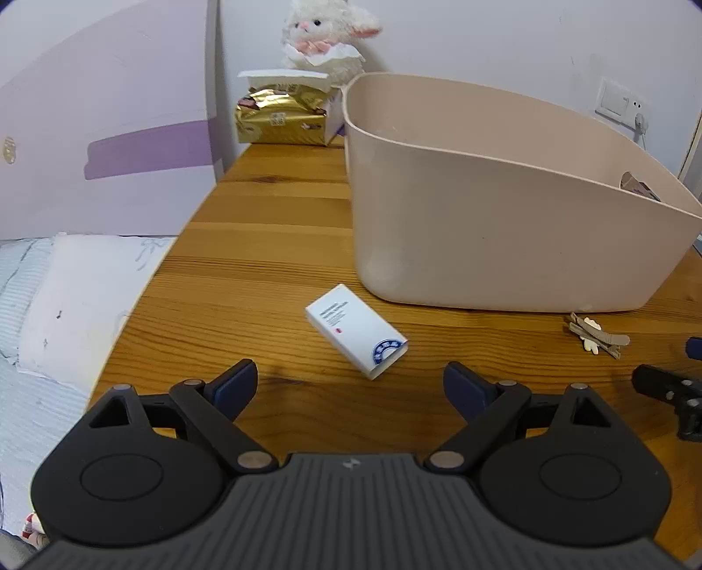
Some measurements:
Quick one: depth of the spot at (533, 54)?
454 millimetres
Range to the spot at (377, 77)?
264 millimetres
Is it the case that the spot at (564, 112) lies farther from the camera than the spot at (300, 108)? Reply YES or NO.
NO
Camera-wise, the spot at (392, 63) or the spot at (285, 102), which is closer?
the spot at (285, 102)
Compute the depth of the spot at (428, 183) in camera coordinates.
144 millimetres
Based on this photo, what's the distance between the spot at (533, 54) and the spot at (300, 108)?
484 millimetres
